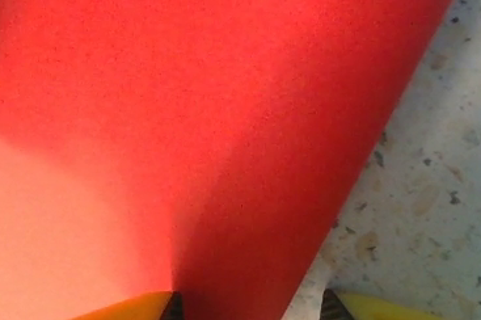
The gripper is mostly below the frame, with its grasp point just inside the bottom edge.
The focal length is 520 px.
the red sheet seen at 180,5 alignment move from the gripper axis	0.5in to the left / 2.1in up
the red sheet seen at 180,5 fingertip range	2.2in
